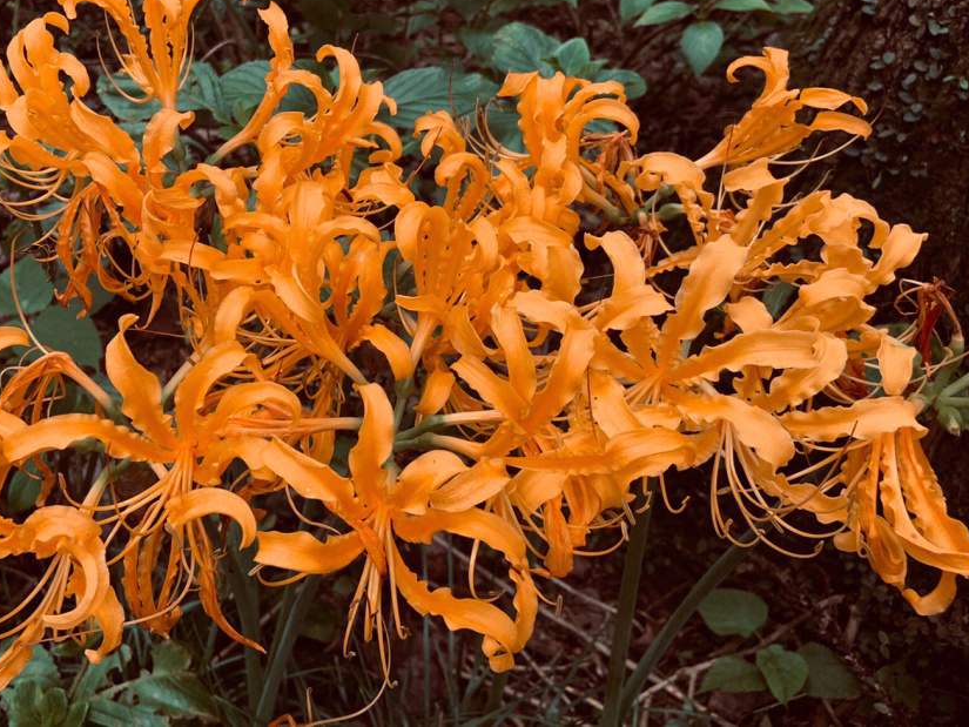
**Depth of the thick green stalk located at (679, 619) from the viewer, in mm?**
633 millimeters.

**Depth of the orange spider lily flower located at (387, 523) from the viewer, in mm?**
485 millimeters.

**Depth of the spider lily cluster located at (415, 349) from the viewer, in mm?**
532 millimeters.

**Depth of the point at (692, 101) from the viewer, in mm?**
1024 millimeters.

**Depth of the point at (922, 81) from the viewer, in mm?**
790 millimeters.

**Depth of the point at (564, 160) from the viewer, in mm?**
573 millimeters.

